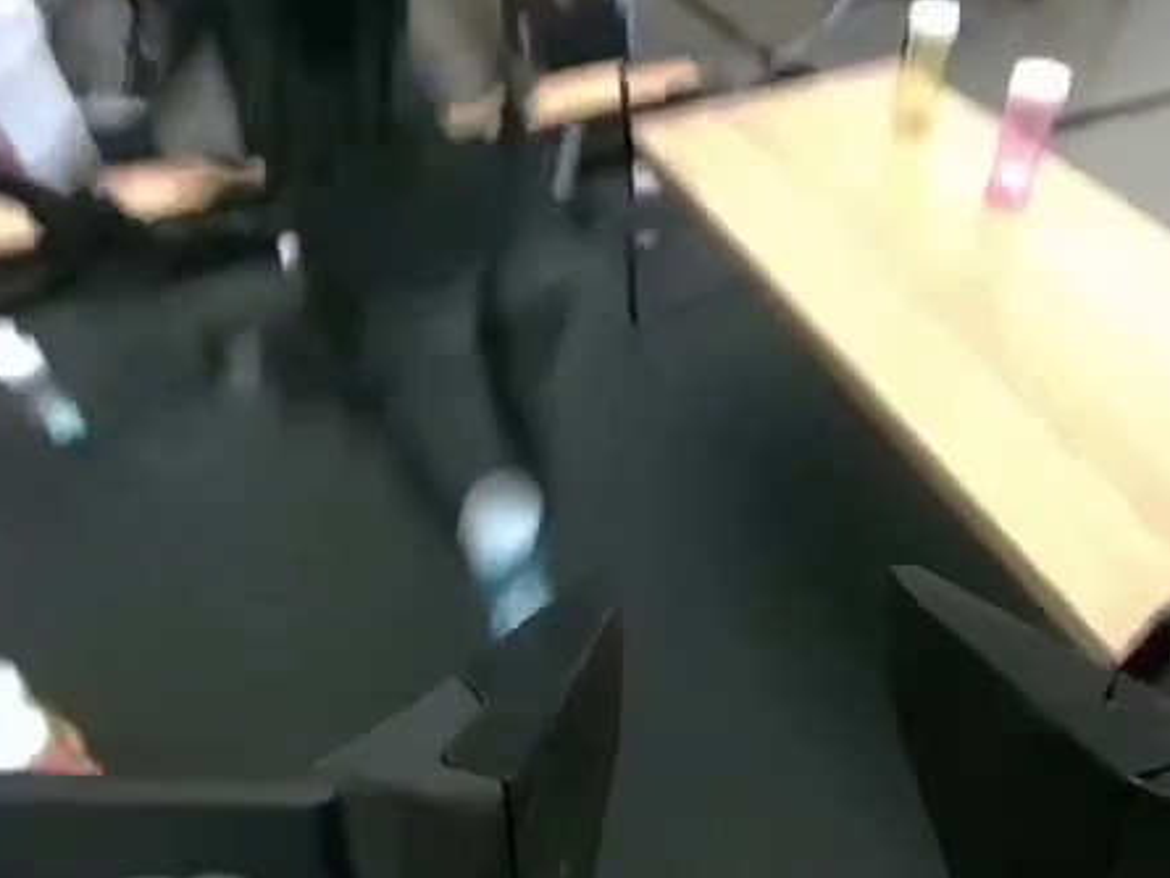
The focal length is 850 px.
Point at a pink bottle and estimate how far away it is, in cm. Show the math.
Position in the image: (1037, 98)
Opposite edges: (1012, 208), (1045, 60)
Size in pixels = √((1045 - 1012)² + (208 - 60)²) = 152 px
Actual size ≈ 7.1 cm
Distance from the camera = focal length × actual size / size in pixels = 850 × 7.1 / 152 = 39.7 cm
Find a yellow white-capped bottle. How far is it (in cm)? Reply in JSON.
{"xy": [932, 24], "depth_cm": 45.6}
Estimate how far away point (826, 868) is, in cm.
36.0
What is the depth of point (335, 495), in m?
0.501
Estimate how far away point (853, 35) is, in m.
2.967
